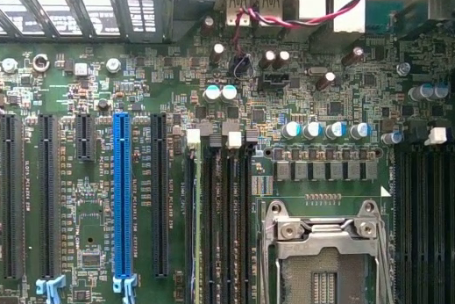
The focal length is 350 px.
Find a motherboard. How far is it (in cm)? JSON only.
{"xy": [130, 192], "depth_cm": 19.3}
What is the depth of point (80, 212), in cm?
19.7
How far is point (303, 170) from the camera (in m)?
0.198
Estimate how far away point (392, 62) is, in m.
0.205
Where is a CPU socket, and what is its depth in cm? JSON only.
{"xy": [326, 302], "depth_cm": 20.1}
